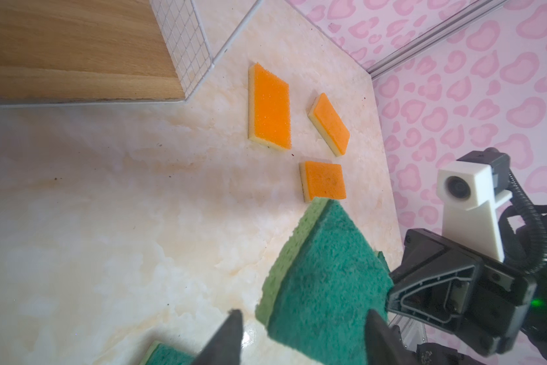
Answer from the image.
Question: Work out where to send the fingers, relative to themselves, to reach the close orange sponge at x=327, y=122.
Answer: 5.8 centimetres right, 1.2 centimetres up and 41.5 centimetres forward to reach the close orange sponge at x=327, y=122.

Question: How far is the green sponge at x=329, y=280 from the end of the gripper fingers?
Answer: The fingertips are 2.9 centimetres from the green sponge at x=329, y=280.

